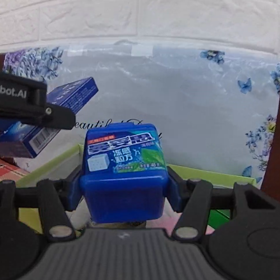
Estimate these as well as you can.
Set the gripper width for the blue gum container at (123, 173): how wide is it?

Somewhere near 1.9 inches.

What's the camera depth reading for the blue gum container at (123, 173)?

Close to 4.4 inches.

